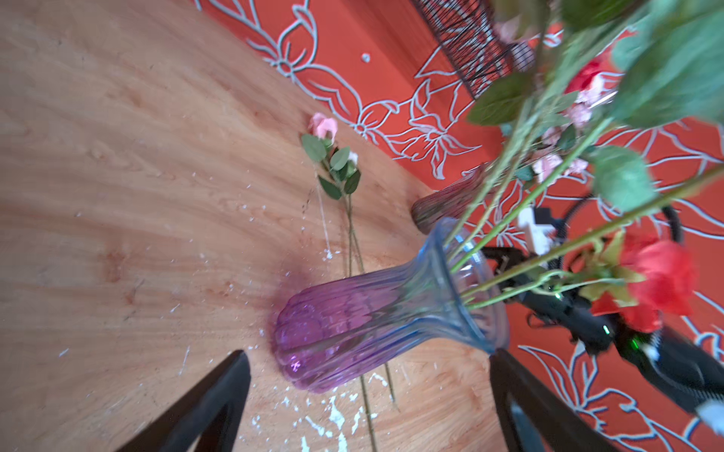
> Am I to the right of the red rose at x=660, y=259, meaning I should slide left?
Options: Yes | No
No
> Lateral offset, tool tip to the vase at x=355, y=321?
9 mm left
> Please estimate how far the red rose at x=660, y=259 lies ahead of the gripper tips along its pointing axis.
Options: 60 mm | 115 mm
115 mm
> Distance the end effector must still advance to draw level with the vase at x=355, y=321?
Options: 241 mm | 104 mm | 158 mm | 367 mm
104 mm
